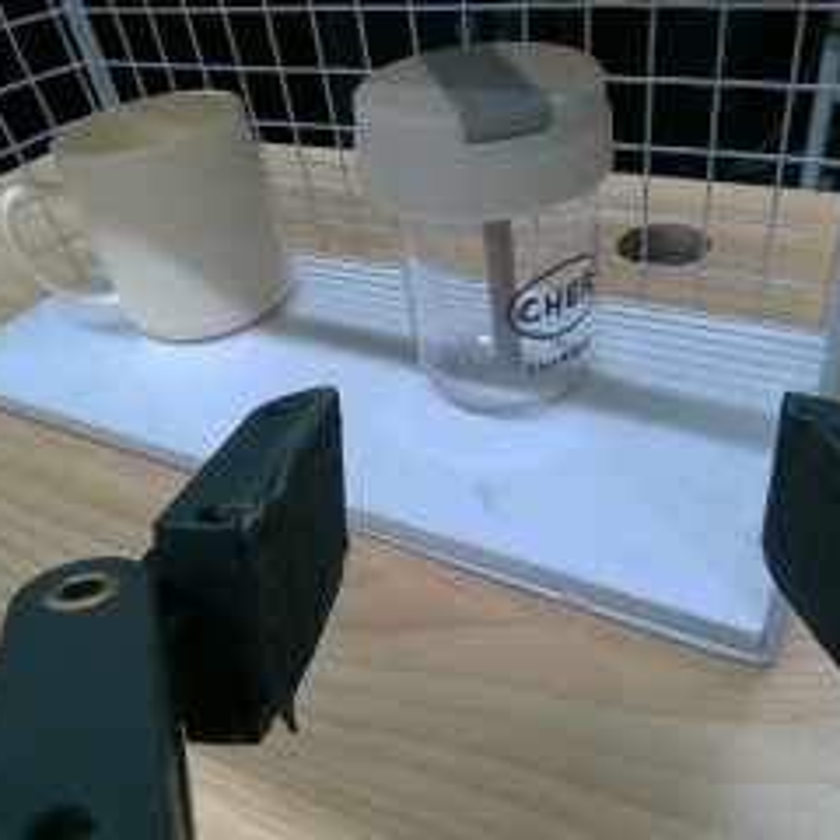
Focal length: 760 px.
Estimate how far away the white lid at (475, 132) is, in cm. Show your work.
Actual size: about 7.7 cm
Edge pixels: (357, 142), (612, 121)
Size in the image = sqrt((612 - 357)^2 + (142 - 121)^2) = 256 px
Distance = focal length * actual size / size in the image = 760 * 7.7 / 256 = 22.9 cm
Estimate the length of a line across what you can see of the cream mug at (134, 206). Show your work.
Actual size: about 10.9 cm
Edge pixels: (105, 108), (173, 336)
Size in the image = sqrt((173 - 105)^2 + (336 - 108)^2) = 238 px
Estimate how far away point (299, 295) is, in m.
0.377
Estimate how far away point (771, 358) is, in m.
0.297
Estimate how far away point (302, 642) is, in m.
0.085
